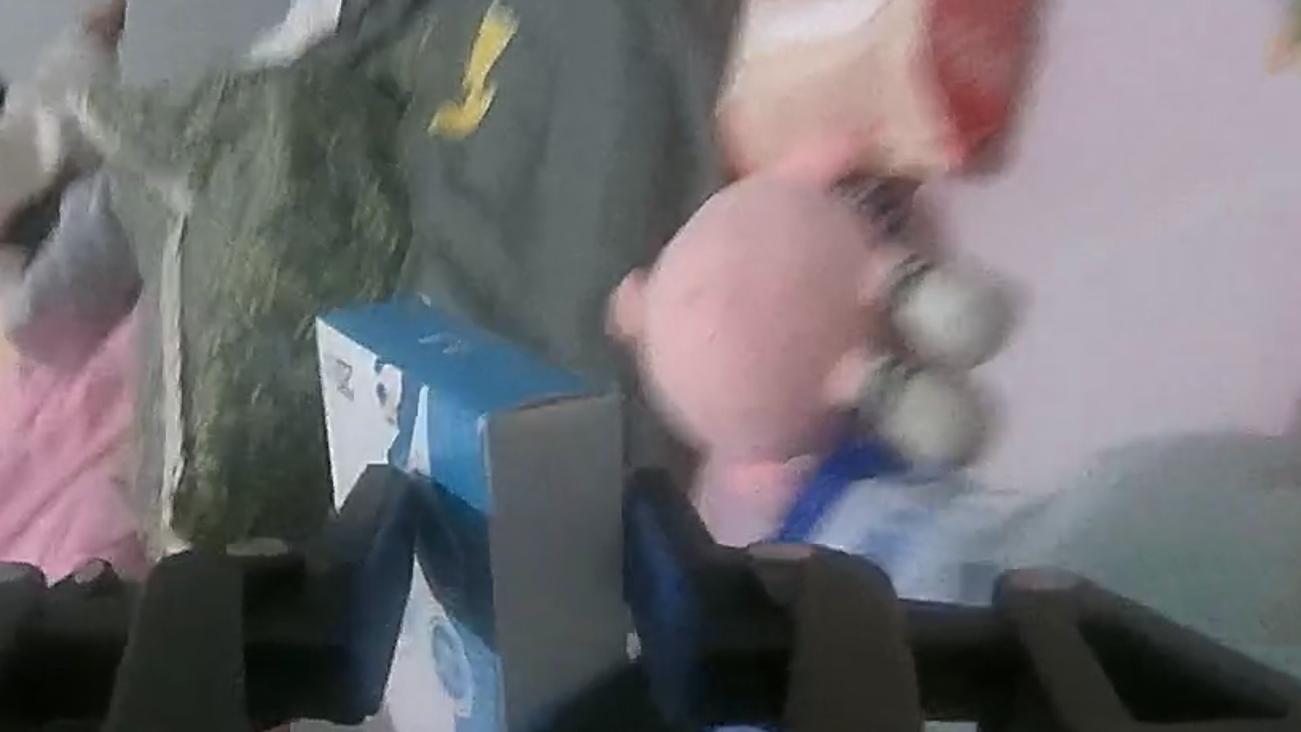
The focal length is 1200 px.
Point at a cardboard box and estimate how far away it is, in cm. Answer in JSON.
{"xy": [515, 613], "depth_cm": 11.5}
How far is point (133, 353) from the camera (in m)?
0.836
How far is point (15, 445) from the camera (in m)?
0.838
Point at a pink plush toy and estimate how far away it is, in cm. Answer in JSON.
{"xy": [782, 326], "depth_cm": 38.8}
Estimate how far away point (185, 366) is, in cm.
67.3
